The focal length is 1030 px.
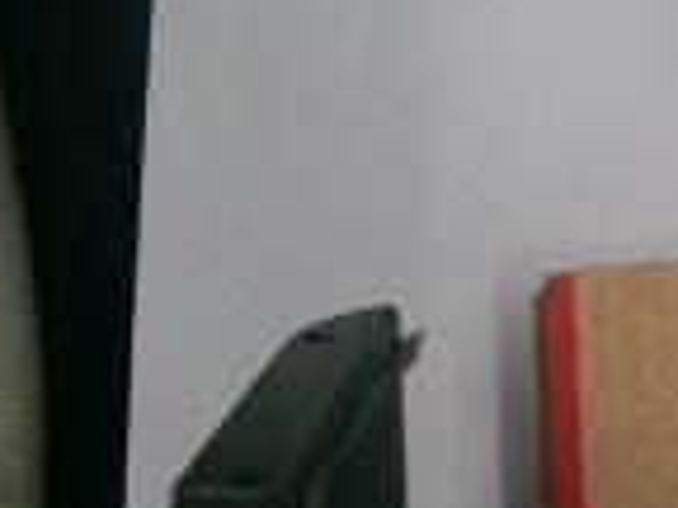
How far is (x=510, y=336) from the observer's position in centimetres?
12.7

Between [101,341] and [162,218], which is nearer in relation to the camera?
[162,218]

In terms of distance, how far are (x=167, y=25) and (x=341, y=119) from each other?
30mm

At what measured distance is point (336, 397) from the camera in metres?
0.08

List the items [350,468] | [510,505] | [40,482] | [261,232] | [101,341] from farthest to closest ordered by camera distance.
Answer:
1. [101,341]
2. [40,482]
3. [261,232]
4. [510,505]
5. [350,468]

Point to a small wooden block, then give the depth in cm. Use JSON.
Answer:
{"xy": [666, 430], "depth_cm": 10.2}

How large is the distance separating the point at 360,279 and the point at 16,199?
4.76 inches

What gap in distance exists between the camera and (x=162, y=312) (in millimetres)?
145

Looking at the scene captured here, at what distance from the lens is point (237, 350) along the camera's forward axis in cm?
14.0

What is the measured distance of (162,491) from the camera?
138 mm

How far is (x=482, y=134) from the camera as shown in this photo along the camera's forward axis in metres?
0.14

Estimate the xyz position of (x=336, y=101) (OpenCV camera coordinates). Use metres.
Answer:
(0.000, -0.021, 0.144)

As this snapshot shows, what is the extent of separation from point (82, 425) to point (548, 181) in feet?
0.43

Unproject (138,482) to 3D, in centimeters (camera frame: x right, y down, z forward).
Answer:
(-2.5, 3.0, 14.0)

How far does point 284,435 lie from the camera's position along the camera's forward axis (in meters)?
0.07

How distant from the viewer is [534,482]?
0.12 meters

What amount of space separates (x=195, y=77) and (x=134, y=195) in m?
0.10

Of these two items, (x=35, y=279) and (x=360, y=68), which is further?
(x=35, y=279)
